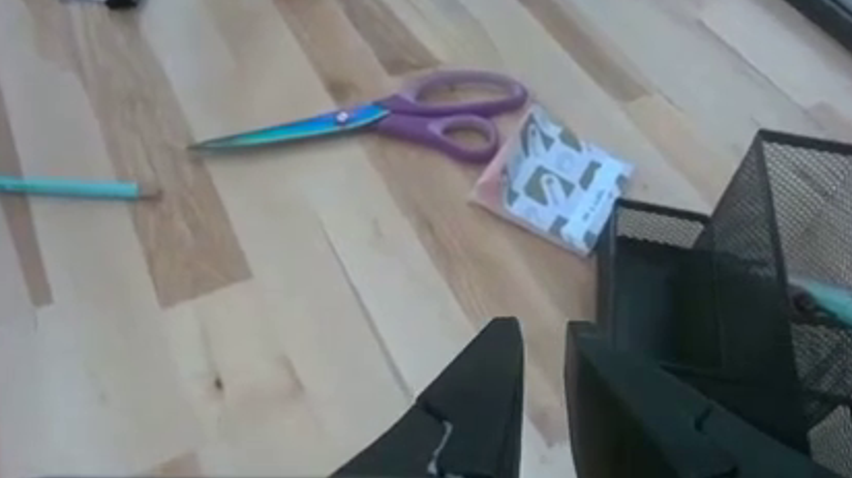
Q: Should a planner that only sees the left half of the picture be able to grasp the teal pen @ (116, 193)?
A: Yes.
Q: If objects are stored in an array ordered by image column, with index 0 at the left, which gets the last index: the scissors @ (398, 114) or the teal pen @ (116, 193)?
A: The scissors.
Q: If the robot must leave behind whichever item appears nearer the bottom of the photo, which of the teal pen @ (116, 193) or the scissors @ (398, 114) does it take?
A: The scissors.
